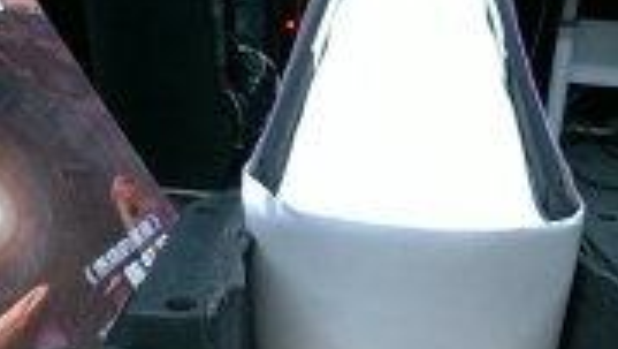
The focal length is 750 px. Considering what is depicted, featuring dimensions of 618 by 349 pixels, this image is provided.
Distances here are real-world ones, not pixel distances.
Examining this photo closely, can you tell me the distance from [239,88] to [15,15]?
4.741 ft

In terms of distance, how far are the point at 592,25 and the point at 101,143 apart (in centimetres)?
158.6

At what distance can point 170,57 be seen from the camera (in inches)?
56.79

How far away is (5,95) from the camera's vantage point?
0.754 feet

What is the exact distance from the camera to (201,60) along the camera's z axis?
1452mm

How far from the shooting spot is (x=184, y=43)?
1433mm

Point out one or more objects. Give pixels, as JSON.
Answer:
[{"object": "white book", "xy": [409, 316]}]

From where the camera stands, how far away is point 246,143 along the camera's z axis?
5.549 ft

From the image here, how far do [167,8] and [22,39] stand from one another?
119.2cm

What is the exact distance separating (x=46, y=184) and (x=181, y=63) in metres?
1.251

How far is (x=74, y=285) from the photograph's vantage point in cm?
22.7

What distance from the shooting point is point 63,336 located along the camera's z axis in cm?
22.0

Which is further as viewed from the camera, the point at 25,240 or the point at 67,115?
the point at 67,115

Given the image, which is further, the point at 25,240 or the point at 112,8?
the point at 112,8

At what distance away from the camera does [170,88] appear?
1.475 m

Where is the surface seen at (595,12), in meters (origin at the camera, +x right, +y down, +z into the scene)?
(0.651, -0.366, 1.702)

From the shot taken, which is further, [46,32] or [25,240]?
[46,32]

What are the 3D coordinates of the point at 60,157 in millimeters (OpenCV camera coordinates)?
(-77, -5, 238)
